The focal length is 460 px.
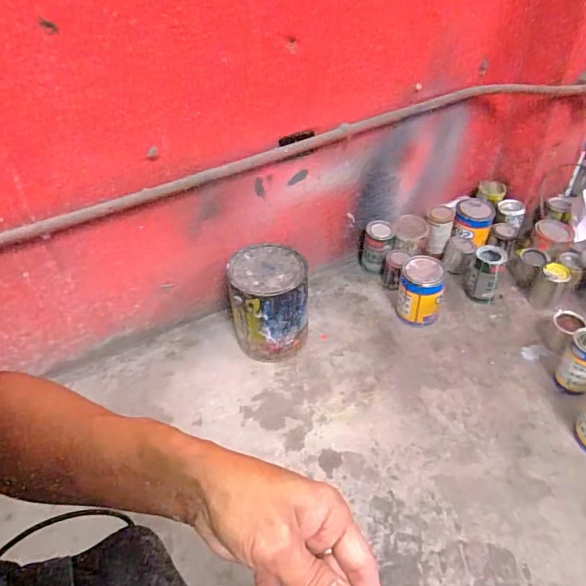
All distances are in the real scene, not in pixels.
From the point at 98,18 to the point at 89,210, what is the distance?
11.38 inches

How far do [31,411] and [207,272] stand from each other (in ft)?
2.26

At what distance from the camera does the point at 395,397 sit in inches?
36.44

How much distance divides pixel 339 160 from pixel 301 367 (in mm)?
458

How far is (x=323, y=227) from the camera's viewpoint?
1120mm

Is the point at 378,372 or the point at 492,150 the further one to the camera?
the point at 492,150

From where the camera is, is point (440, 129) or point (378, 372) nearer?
point (378, 372)

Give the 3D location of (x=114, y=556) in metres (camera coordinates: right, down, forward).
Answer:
(-0.150, 0.225, 0.408)

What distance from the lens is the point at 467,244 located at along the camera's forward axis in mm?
1169

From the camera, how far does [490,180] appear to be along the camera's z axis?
1240 millimetres

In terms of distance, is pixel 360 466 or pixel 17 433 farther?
pixel 360 466

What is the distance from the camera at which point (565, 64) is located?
103.1 centimetres

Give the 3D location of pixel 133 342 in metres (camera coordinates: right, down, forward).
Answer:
(-0.344, 0.109, 1.050)

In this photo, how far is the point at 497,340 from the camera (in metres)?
1.03

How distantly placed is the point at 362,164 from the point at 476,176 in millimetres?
389

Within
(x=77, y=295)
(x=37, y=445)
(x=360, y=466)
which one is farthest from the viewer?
(x=77, y=295)

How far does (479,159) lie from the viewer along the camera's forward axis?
1199mm

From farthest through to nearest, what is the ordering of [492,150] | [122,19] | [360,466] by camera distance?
[492,150] > [360,466] > [122,19]

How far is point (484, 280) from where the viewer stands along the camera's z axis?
3.544 feet

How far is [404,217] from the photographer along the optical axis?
1187 millimetres

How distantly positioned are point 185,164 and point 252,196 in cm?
15.5

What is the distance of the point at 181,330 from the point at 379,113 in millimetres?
646

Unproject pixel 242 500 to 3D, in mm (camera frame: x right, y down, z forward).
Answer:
(-28, 122, 273)
